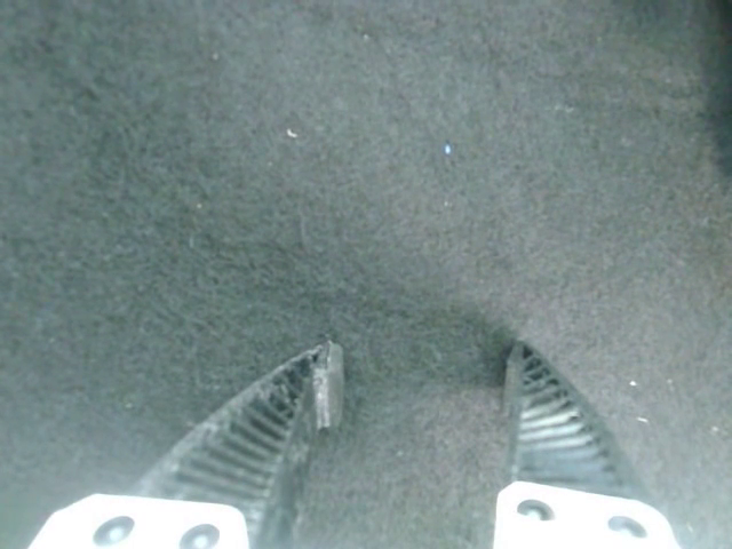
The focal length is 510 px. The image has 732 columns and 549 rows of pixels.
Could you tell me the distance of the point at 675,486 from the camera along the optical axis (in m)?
0.147

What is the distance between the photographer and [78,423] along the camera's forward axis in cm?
13.8

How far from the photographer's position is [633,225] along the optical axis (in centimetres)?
14.9

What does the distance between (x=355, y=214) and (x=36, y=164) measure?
0.082 metres

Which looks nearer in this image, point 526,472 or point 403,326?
point 526,472

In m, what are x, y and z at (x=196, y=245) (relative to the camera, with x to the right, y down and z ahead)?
(-0.050, -0.008, 0.138)

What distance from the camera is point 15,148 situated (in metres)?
0.130

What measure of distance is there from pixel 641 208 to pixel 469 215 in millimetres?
52

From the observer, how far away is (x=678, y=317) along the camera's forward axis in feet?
0.490

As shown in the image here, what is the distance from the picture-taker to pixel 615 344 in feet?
0.479

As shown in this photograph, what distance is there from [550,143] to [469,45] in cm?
3.5

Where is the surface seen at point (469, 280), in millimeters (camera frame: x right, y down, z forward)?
(23, 2, 140)

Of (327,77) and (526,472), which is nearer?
(526,472)

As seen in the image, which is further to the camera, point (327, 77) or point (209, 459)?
point (327, 77)

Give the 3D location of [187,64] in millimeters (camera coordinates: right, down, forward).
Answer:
(-52, -55, 136)

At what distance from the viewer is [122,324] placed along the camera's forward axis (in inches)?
5.43

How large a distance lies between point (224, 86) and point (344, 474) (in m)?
0.108

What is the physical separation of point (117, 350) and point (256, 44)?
0.089m

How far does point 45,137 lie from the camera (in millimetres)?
131

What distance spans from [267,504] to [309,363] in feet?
0.129

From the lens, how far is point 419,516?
14.1 cm
